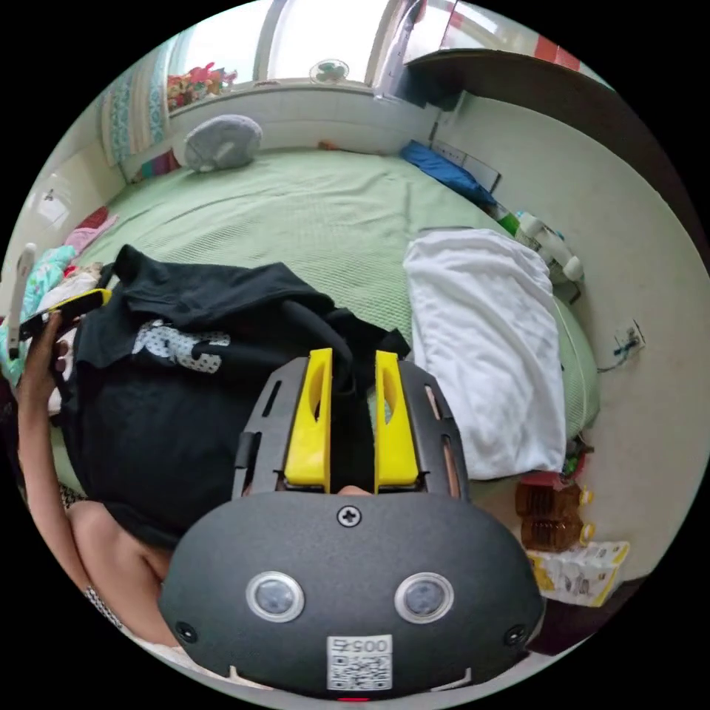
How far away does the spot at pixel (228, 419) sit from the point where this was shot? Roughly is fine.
0.19 metres.

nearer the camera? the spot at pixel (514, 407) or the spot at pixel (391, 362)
The spot at pixel (391, 362).

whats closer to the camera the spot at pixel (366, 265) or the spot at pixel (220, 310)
The spot at pixel (220, 310).

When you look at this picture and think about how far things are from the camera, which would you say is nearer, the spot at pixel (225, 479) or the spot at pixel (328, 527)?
The spot at pixel (328, 527).

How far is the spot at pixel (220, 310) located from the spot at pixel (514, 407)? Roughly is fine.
0.33 metres.

